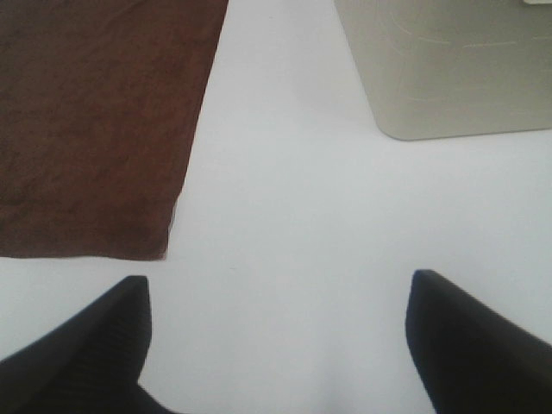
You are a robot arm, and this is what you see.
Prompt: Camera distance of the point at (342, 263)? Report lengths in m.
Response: 0.37 m.

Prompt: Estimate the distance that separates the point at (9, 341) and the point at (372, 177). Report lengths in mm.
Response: 342 mm.

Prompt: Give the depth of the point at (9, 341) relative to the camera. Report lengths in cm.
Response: 34 cm.

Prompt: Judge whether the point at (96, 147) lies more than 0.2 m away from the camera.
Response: Yes.

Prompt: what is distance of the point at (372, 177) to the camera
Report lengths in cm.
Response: 43 cm.

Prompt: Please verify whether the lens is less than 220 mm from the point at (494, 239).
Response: No.

